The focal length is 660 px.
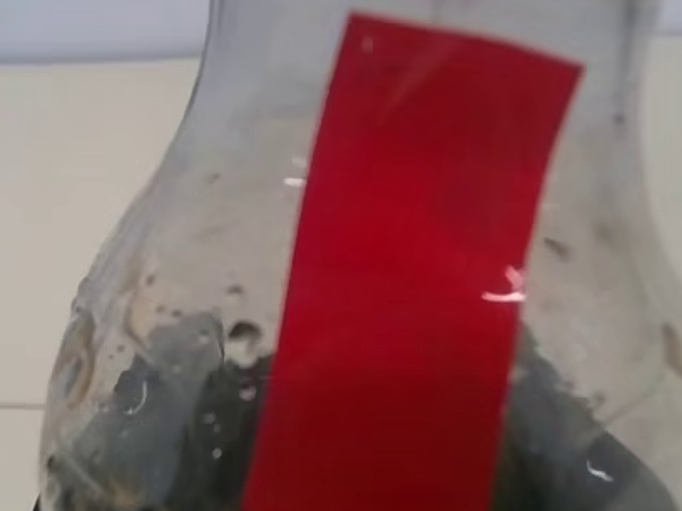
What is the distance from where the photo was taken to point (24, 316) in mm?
248

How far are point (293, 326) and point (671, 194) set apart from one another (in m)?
0.252

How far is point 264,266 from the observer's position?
149 mm

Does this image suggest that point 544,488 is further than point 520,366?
No

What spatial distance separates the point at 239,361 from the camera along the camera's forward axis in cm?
11.6

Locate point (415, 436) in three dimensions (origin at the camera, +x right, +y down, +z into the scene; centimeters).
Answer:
(1.1, 2.8, 10.5)

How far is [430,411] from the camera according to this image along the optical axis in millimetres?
114

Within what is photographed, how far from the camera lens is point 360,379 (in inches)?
4.65

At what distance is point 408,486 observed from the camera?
0.093 m

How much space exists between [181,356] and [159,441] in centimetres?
2.4

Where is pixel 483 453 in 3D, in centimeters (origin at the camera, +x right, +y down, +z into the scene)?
(2.2, 3.0, 10.5)

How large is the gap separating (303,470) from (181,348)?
0.038m

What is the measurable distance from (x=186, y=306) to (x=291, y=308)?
2.2 centimetres

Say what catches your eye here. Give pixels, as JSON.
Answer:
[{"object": "red label strip", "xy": [400, 331]}]

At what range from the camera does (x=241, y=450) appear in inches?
3.80

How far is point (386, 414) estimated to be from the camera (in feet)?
0.360
